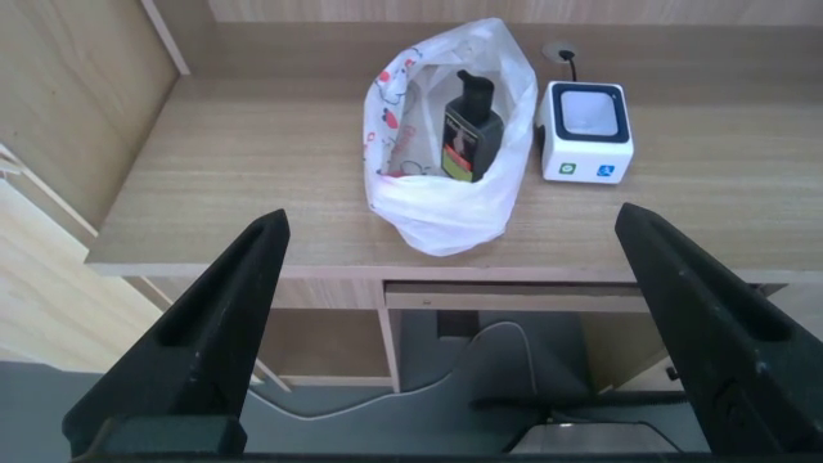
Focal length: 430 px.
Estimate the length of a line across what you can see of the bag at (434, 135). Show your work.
Real size ≈ 19.7 cm
Edge pixels: (364, 132), (531, 140)
Size in pixels = √((531 − 364)² + (140 − 132)²) = 167 px
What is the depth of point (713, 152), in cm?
56.2
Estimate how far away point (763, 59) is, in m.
0.676
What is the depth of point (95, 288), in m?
0.622
